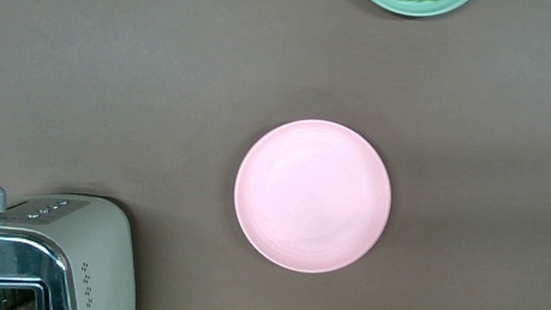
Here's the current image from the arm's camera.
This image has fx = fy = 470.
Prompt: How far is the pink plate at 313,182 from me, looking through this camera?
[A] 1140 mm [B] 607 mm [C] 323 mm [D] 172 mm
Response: B

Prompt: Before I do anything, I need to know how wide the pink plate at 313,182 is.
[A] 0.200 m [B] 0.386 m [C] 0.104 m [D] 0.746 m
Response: A

